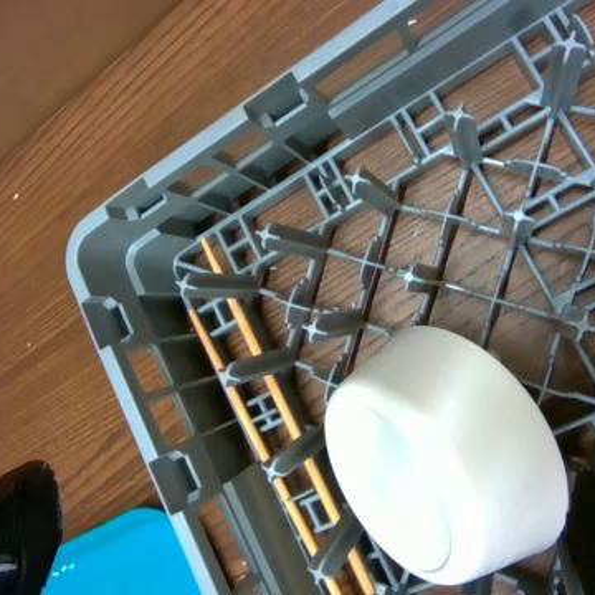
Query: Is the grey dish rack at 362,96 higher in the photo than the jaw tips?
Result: yes
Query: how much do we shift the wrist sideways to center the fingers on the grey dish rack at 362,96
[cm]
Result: right by 2.5
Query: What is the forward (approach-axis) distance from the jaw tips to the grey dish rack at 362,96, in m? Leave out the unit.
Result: 0.232
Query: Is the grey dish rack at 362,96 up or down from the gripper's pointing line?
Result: up
